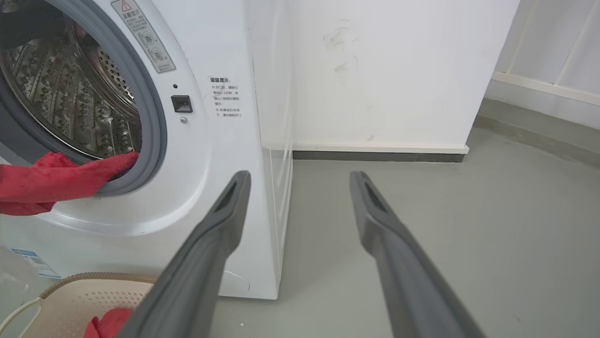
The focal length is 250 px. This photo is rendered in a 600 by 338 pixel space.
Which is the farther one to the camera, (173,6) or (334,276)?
(334,276)

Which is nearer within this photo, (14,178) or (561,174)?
(14,178)

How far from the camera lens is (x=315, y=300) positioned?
594 mm

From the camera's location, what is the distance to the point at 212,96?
0.935 ft

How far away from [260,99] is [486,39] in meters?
0.814

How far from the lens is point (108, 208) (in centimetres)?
44.3

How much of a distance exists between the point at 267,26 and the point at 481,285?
0.735m

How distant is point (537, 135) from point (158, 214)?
1476 millimetres

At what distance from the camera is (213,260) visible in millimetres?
74

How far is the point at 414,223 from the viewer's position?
2.546 ft

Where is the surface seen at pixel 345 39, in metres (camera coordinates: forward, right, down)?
(0.778, 0.142, -0.405)

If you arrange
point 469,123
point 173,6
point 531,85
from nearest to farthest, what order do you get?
point 173,6, point 469,123, point 531,85

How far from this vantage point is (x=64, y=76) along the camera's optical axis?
57.7 centimetres

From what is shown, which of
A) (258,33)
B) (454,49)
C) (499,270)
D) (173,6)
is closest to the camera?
(173,6)

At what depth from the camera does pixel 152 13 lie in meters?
0.251

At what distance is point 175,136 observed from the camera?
344 mm

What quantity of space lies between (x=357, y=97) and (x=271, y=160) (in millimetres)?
591

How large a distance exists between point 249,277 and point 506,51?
4.966 feet

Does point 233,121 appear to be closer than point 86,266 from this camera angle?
Yes

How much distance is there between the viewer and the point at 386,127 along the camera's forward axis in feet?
3.105

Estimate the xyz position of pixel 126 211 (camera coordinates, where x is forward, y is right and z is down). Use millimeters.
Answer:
(443, -311, 76)

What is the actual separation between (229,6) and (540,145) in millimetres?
1428

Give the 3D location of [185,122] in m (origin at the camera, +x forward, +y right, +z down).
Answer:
(0.329, -0.153, -0.061)
